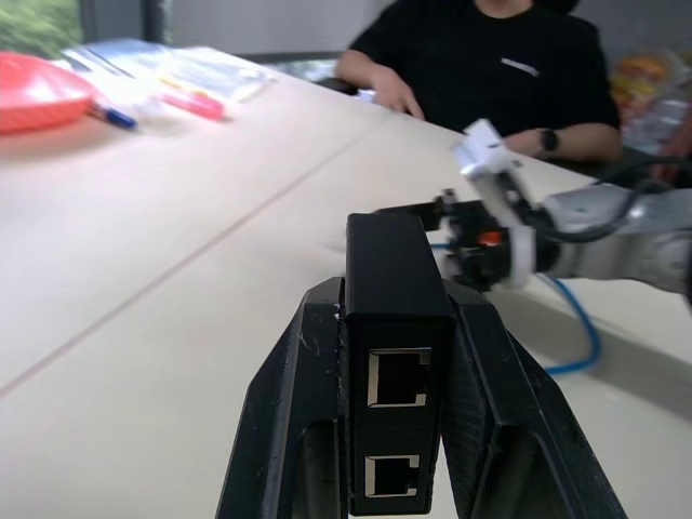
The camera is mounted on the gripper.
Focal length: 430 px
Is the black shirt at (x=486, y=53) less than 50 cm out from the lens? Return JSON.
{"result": false}
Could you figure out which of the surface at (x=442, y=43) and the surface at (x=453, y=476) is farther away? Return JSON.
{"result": "surface at (x=442, y=43)"}
